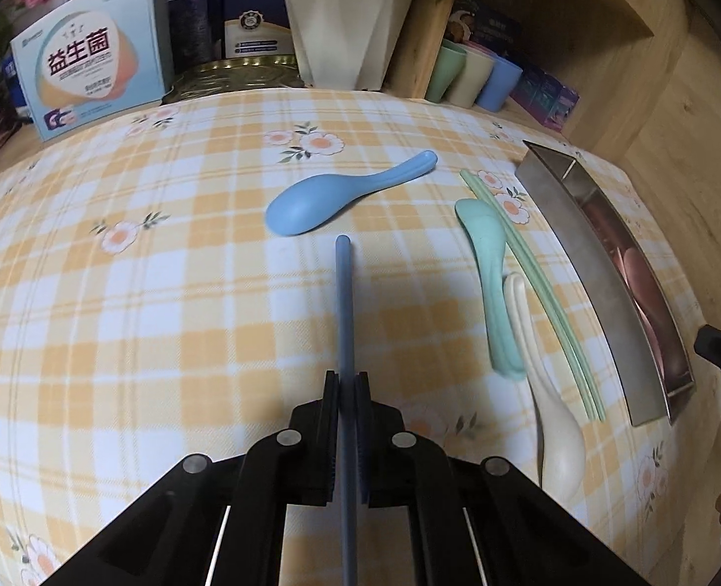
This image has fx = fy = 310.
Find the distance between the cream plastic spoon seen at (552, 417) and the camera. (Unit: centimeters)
14.1
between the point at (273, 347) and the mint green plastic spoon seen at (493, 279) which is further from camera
mint green plastic spoon seen at (493, 279)
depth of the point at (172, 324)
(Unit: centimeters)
13.5
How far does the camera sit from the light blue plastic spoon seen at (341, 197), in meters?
0.185
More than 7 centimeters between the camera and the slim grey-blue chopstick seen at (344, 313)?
Yes
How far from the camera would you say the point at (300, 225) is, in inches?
6.9
